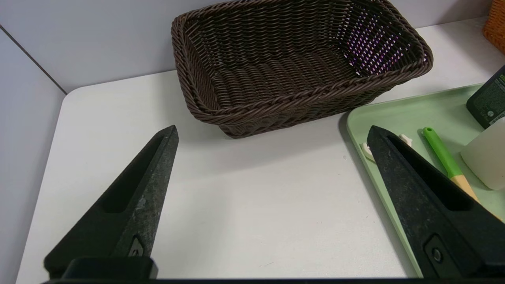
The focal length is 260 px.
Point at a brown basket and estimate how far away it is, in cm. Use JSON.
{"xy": [300, 67], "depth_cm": 42.4}
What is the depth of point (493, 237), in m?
0.065
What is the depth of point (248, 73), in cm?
42.0
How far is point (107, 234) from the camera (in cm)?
6.5
